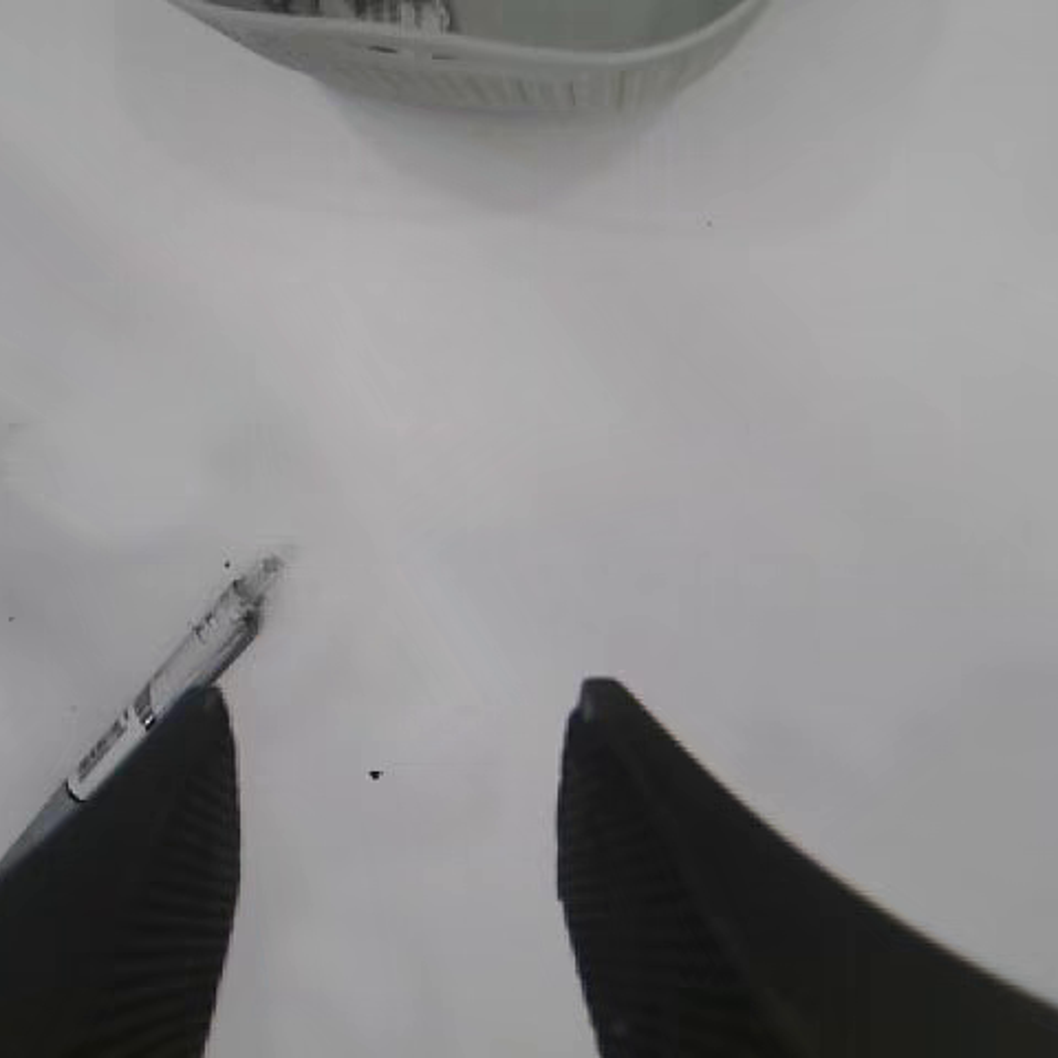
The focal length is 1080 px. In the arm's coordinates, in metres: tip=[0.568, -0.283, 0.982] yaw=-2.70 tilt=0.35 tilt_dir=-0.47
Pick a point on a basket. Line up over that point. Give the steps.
Basket: pixel (380, 60)
Where the gripper would land: (525, 473)
Error right in the picture ≈ -0.027 m
Error up in the picture ≈ 0.098 m
Picture right, in the arm's axes = (cos(yaw), sin(yaw)) = (cos(-2.70), sin(-2.70)) = (-0.904, -0.427)
Picture up, in the arm's axes = (-sin(yaw), cos(yaw)) = (0.427, -0.904)
Move = error right * picture right + error up * picture up = -0.027 * (-0.904, -0.427) + 0.098 * (0.427, -0.904) = (0.066, -0.077) m
Target = tip + move = (0.568, -0.283) + (0.066, -0.077) = (0.634, -0.360) m
Length of the move = sqrt(0.066^2 + (-0.077)^2) = 0.101 m
Lined up to begin with (within 0.02 m)? 0.101 >= 0.02, so no
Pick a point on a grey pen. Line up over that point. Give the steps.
Grey pen: pixel (228, 629)
Where the gripper would land: (525, 473)
Error right in the picture ≈ -0.087 m
Error up in the picture ≈ -0.048 m
Picture right, in the arm's axes = (cos(yaw), sin(yaw)) = (cos(-2.70), sin(-2.70)) = (-0.904, -0.427)
Picture up, in the arm's axes = (-sin(yaw), cos(yaw)) = (0.427, -0.904)
Move = error right * picture right + error up * picture up = -0.087 * (-0.904, -0.427) + (-0.048) * (0.427, -0.904) = (0.058, 0.081) m
Target = tip + move = (0.568, -0.283) + (0.058, 0.081) = (0.626, -0.202) m
Length of the move = sqrt(0.058^2 + 0.081^2) = 0.100 m
Lined up to begin with (within 0.02 m)? 0.100 >= 0.02, so no
